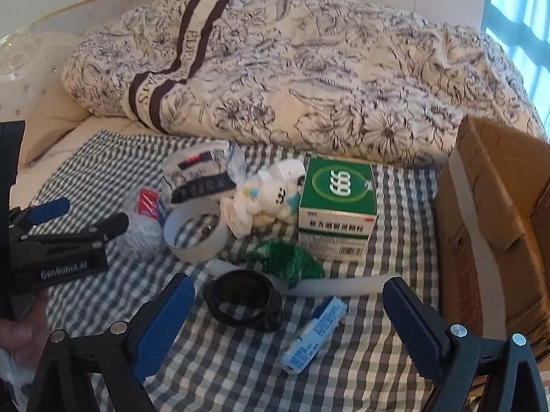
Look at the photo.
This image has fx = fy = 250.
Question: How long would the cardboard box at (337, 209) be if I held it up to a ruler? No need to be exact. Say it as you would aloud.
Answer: Eleven centimetres

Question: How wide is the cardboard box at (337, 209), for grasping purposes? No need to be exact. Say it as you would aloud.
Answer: Seven centimetres

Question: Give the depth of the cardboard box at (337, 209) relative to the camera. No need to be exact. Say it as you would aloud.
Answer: Twenty-three centimetres

